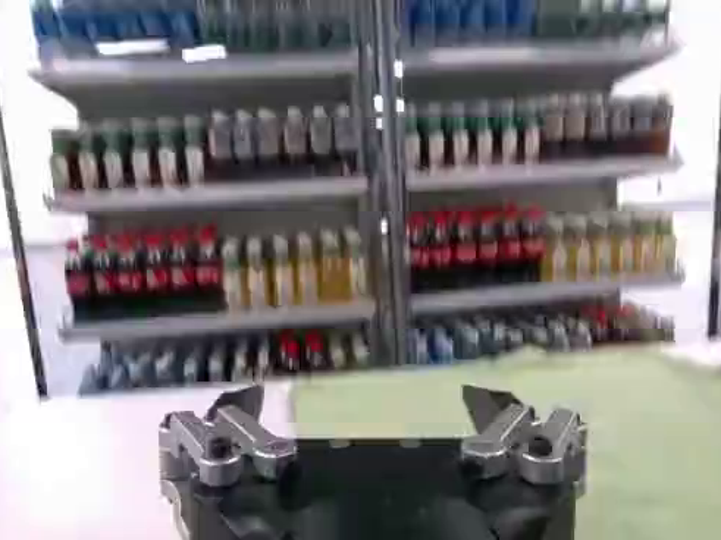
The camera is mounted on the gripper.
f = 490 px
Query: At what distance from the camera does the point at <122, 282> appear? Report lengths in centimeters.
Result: 104.5 cm
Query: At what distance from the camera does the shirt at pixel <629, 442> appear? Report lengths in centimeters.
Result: 40.9 cm
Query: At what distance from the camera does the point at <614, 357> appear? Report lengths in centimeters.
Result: 56.8 cm
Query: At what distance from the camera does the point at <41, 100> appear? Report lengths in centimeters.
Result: 158.2 cm
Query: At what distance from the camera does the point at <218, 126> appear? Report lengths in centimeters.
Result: 103.2 cm
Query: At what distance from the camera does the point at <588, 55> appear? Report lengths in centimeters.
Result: 115.3 cm
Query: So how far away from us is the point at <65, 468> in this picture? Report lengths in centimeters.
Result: 40.3 cm
